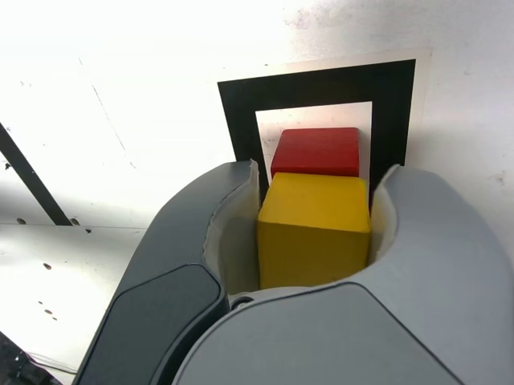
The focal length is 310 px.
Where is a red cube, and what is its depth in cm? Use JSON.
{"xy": [318, 151], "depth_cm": 14.9}
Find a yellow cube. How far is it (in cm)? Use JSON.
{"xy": [314, 229], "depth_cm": 10.9}
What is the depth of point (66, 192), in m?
0.253
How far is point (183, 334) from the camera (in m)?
0.061
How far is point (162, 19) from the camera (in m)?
0.156
